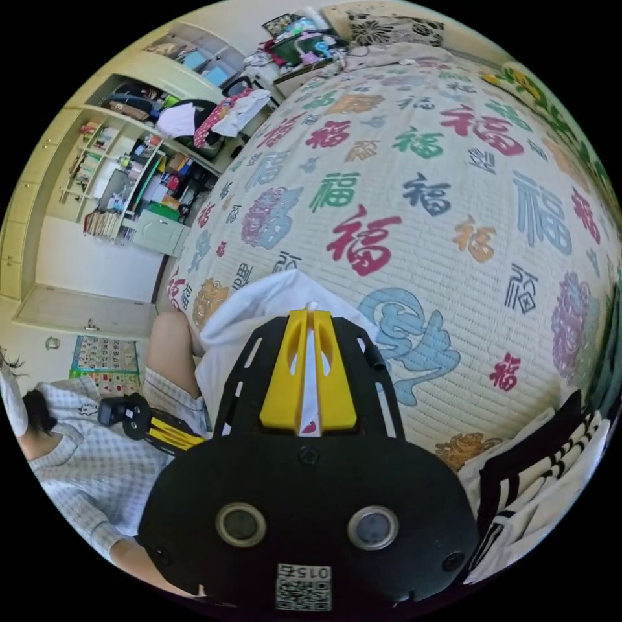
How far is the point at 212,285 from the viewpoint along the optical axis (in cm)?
56.4

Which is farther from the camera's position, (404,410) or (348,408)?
(404,410)

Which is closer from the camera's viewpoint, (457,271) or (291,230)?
(457,271)

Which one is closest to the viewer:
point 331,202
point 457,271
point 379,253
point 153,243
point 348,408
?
point 348,408

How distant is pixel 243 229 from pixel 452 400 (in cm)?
65.9

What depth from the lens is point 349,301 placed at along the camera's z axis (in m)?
0.315

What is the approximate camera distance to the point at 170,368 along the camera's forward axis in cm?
53.8

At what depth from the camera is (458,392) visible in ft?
0.684

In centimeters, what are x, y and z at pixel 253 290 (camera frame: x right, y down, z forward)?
(-13.1, -6.1, 41.1)

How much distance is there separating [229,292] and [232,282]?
32 millimetres

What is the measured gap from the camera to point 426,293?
251 mm

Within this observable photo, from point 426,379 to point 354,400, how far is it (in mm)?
246

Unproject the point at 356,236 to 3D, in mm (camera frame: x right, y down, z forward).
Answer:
(90, -153, 320)

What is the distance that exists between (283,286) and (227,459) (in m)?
0.371

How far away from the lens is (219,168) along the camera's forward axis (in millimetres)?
1743

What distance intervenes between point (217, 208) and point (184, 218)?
8.082ft

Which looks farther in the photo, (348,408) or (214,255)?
(214,255)

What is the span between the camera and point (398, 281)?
0.274 metres

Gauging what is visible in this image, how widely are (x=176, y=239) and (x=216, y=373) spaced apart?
252.6cm

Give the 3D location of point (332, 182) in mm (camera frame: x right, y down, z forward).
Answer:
(55, -319, 363)

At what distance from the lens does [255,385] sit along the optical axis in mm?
71

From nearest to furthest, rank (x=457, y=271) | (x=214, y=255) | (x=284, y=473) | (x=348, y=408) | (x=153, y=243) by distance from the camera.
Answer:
(x=284, y=473)
(x=348, y=408)
(x=457, y=271)
(x=214, y=255)
(x=153, y=243)

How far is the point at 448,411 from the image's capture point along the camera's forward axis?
21.2cm
